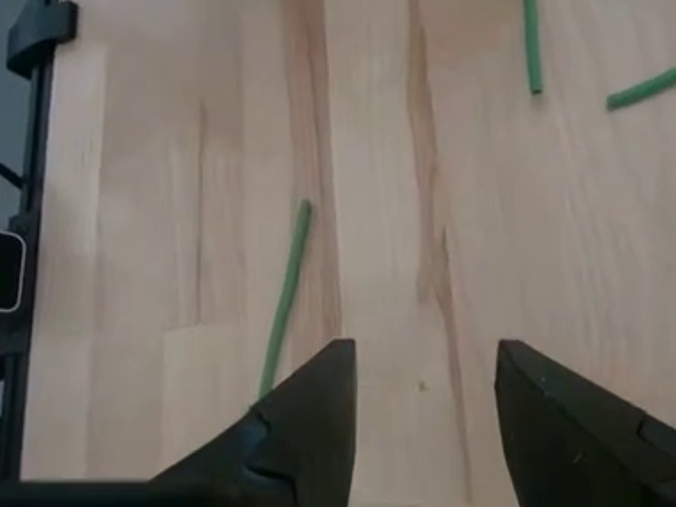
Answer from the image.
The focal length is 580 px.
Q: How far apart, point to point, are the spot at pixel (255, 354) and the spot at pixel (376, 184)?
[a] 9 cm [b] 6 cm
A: a
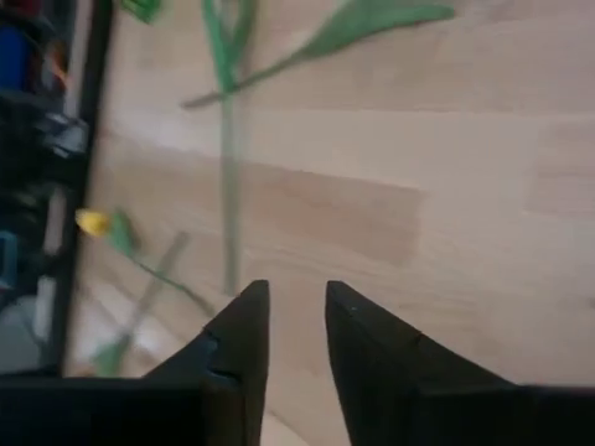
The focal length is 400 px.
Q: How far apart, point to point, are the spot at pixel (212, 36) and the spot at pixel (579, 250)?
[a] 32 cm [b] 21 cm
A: a
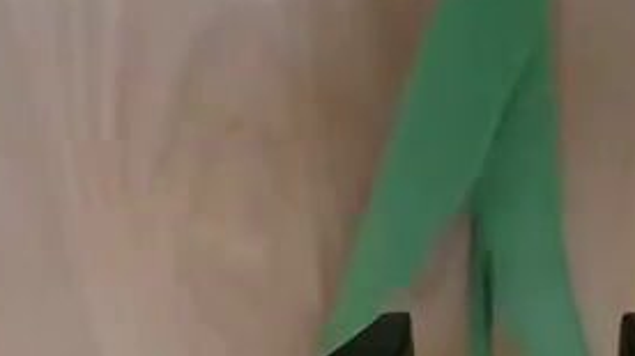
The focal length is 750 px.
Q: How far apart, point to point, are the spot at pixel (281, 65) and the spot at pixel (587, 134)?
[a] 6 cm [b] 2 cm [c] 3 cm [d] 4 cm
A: a
